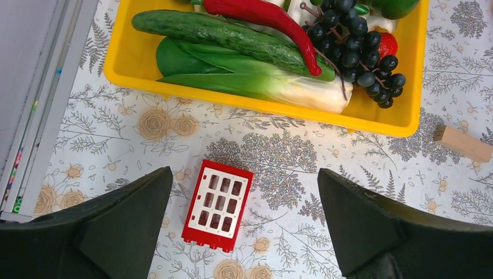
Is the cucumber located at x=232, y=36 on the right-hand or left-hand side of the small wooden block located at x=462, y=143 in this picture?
left
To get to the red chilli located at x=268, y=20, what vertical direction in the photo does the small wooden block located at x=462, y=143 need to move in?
up
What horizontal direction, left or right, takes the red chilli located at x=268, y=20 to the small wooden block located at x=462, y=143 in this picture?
right
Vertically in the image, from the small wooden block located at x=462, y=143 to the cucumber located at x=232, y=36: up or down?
up
